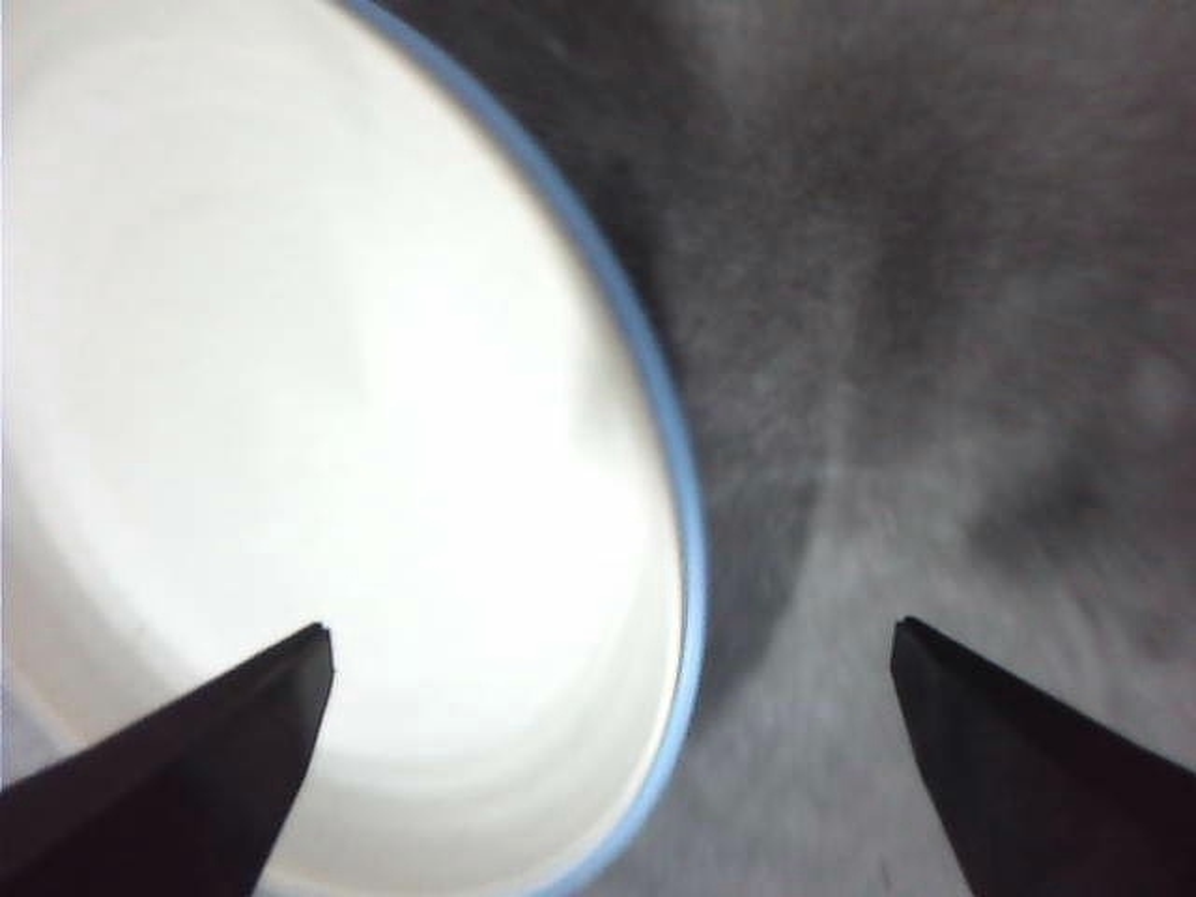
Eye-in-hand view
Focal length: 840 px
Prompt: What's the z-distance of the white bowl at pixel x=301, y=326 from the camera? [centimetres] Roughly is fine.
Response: 17 cm

